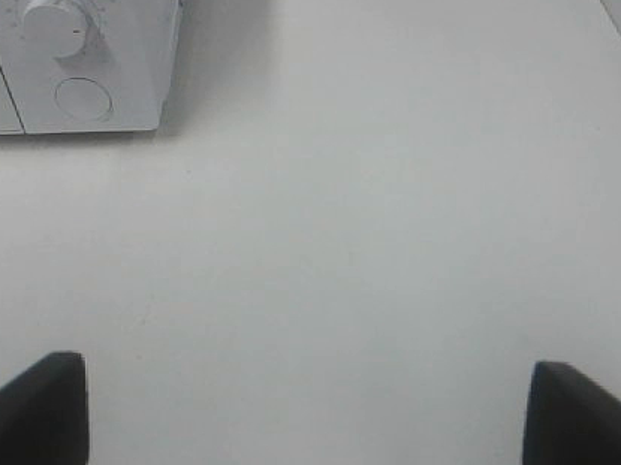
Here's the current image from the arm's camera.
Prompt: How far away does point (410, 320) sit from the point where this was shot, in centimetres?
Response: 42.8

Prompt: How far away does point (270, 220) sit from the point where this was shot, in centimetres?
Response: 48.0

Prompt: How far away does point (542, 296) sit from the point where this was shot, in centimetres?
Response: 43.7

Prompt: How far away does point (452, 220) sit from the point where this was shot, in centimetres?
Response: 47.8

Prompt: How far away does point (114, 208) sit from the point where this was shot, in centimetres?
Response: 49.0

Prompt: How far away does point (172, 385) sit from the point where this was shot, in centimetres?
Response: 40.3

